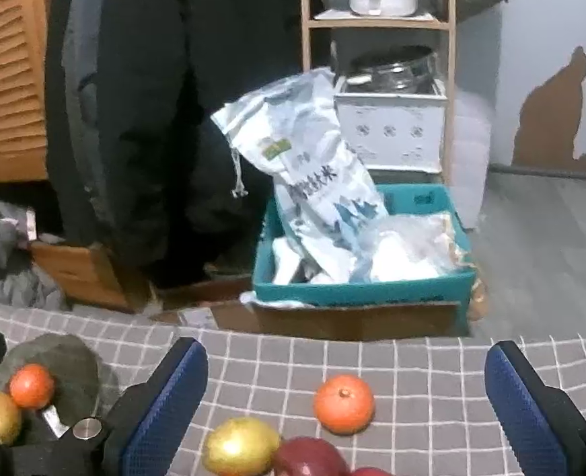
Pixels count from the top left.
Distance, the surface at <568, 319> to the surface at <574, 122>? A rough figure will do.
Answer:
Estimated: 38 in.
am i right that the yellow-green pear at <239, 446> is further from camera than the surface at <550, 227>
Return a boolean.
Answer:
false
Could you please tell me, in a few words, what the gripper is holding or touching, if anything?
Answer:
Nothing; it's empty.
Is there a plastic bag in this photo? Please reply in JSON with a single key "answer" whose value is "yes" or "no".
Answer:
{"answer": "yes"}
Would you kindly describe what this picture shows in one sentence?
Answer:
Several pieces of fruit lie on a grey checked surface near an open gripper, with a teal bin of plastic bags, dark hanging clothes and a shelf in the background.
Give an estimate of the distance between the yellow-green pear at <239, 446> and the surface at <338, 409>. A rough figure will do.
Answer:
Approximately 4 in.
